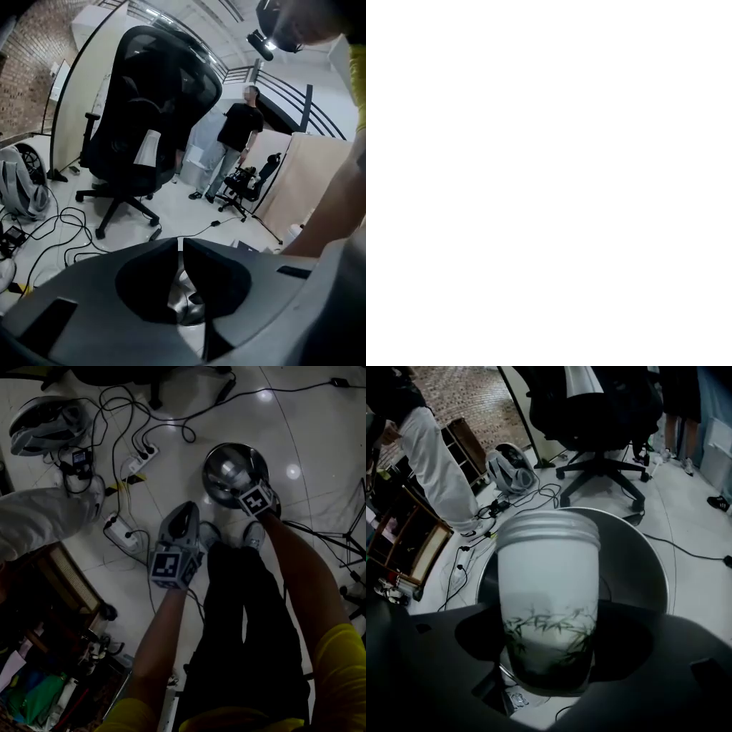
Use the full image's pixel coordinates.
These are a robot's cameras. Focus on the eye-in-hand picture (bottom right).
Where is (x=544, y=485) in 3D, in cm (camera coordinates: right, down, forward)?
(-3.8, -50.0, 77.0)

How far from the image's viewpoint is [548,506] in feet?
2.046

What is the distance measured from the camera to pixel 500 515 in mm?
741

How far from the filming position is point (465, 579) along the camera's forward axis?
0.550 meters

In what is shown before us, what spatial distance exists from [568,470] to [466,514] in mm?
775

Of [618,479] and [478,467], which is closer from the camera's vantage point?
[618,479]

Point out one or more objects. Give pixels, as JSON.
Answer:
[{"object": "white paper cup", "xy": [548, 574]}]

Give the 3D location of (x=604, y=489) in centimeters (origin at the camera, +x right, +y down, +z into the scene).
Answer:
(34.3, -36.6, 56.7)

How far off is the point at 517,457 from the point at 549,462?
41.9cm

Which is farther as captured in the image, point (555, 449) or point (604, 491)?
point (555, 449)

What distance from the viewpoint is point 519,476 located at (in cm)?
66.4

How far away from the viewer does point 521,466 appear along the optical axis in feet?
2.343

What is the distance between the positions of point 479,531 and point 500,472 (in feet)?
1.460

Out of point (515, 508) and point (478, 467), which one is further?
point (478, 467)

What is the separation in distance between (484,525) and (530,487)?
467mm

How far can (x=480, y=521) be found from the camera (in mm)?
707

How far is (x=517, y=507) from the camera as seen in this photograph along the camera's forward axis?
72.1 centimetres

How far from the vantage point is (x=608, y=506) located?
499 millimetres
